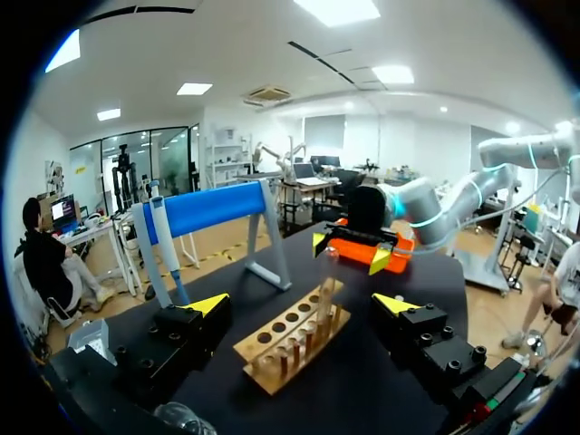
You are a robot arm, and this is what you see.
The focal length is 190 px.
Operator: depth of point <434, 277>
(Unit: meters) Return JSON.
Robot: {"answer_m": 0.50}
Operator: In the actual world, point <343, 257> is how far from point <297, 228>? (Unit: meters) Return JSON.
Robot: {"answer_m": 2.11}
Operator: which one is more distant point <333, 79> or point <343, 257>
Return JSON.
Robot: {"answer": "point <333, 79>"}
